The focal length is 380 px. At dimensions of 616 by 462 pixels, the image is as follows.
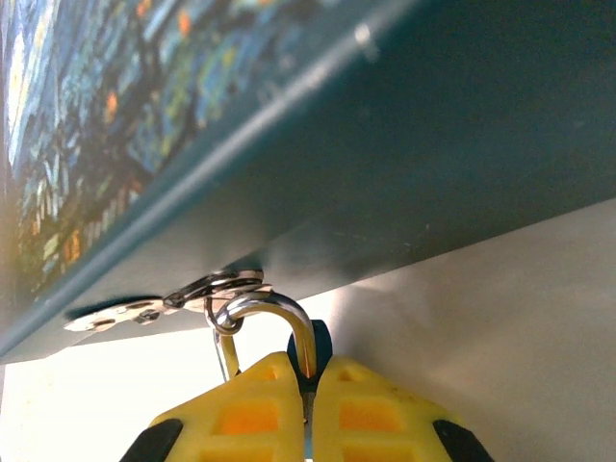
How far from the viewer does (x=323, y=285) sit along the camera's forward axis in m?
0.105

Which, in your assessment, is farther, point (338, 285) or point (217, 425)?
point (338, 285)

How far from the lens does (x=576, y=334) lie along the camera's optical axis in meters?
0.071

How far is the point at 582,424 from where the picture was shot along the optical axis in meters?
0.069

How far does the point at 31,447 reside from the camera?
39.0 centimetres

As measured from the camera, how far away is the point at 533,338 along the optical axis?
0.076 metres

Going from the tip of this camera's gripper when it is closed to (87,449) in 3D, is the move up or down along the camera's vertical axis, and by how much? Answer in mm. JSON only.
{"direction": "down", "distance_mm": 120}

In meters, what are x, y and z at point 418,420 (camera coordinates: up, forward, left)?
(-0.031, 0.063, -0.018)

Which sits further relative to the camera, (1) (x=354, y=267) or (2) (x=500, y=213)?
(1) (x=354, y=267)

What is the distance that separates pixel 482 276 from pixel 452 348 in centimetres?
1.8

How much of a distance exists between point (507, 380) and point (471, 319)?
14 millimetres

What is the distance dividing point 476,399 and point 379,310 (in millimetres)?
31

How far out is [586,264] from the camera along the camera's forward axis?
2.77 inches

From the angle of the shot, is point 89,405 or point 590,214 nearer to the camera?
point 590,214

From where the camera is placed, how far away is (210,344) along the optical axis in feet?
0.537

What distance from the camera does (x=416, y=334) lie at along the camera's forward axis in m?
0.094

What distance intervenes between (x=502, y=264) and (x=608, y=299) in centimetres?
1.9

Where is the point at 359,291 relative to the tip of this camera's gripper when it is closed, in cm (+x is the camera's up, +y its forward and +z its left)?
(1.9, 1.4, -1.4)

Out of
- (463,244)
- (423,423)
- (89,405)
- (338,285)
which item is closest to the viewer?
(423,423)

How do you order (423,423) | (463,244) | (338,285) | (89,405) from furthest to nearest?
(89,405) → (338,285) → (463,244) → (423,423)

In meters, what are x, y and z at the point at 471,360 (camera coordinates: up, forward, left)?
(-0.028, 0.084, -0.037)

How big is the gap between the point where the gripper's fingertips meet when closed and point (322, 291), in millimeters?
27

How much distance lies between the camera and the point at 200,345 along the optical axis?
169mm

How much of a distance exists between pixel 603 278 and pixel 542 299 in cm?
1.1

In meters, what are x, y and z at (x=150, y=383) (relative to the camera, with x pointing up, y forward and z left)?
(-0.080, 0.202, 0.085)

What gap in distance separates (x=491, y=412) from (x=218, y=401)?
0.189 ft

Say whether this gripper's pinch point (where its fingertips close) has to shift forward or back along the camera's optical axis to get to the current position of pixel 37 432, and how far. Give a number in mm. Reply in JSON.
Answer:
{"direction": "forward", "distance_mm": 287}
